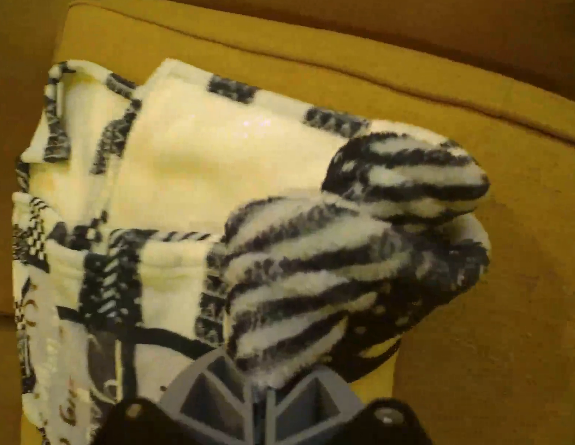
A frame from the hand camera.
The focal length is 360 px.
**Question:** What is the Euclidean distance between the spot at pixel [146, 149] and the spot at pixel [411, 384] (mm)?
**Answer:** It's about 243 millimetres.

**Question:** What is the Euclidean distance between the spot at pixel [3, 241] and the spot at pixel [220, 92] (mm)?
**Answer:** It's about 479 millimetres.

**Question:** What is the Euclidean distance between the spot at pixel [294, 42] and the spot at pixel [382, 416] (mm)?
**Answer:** It's about 258 millimetres.

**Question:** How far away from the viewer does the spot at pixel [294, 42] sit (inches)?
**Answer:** It's 10.3 inches away.

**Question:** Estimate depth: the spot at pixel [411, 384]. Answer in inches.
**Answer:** About 7.5 inches.

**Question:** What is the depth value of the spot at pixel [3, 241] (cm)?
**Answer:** The spot at pixel [3, 241] sits about 49.9 centimetres away.

